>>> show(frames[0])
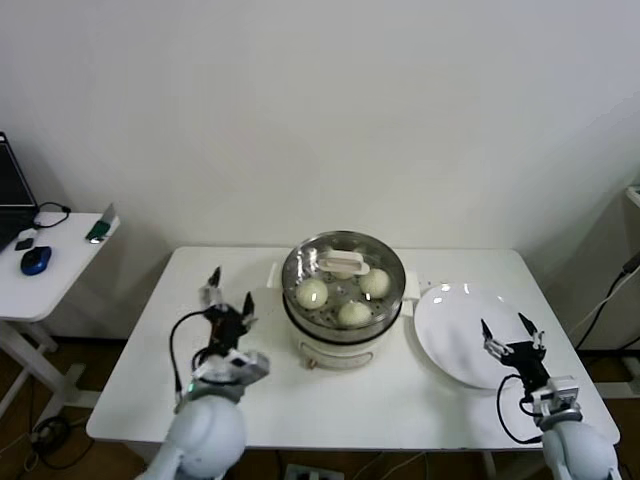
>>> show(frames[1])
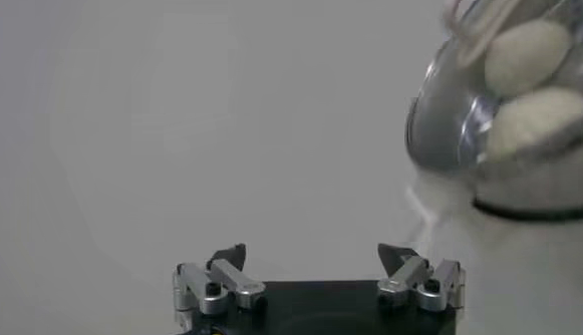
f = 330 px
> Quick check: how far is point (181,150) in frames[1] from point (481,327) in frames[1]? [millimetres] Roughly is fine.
532 millimeters
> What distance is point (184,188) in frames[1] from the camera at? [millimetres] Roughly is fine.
616 millimeters
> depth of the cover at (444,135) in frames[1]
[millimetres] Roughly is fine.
362 millimeters
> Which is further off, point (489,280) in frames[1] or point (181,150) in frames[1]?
Point (181,150) in frames[1]
